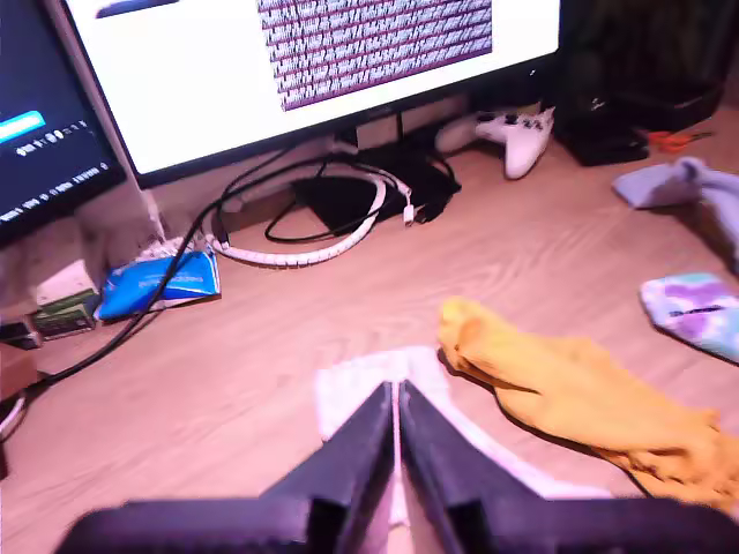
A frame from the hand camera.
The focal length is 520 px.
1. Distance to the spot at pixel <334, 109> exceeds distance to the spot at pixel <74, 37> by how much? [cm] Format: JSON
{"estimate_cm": 14.1}
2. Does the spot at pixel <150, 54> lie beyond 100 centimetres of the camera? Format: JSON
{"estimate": false}
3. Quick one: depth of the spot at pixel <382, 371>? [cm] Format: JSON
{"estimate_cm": 41.8}
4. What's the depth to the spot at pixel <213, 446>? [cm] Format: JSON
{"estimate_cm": 40.3}
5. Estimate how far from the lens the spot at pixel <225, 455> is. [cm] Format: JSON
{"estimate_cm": 39.6}
